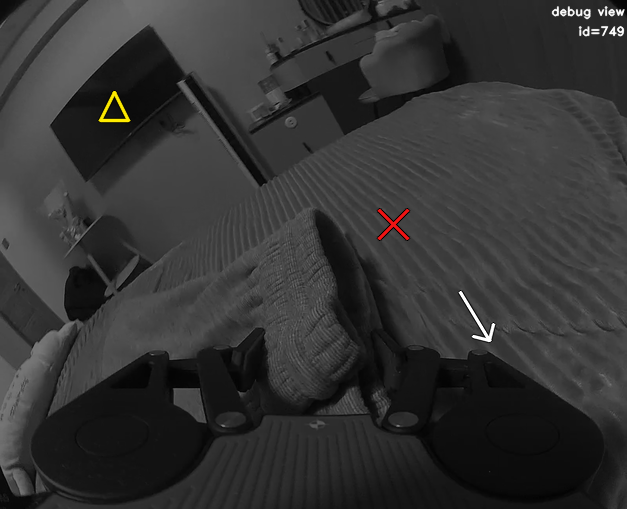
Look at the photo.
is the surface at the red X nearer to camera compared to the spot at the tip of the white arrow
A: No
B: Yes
A
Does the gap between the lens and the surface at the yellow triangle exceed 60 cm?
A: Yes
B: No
A
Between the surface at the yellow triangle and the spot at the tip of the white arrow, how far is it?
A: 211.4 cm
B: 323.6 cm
A
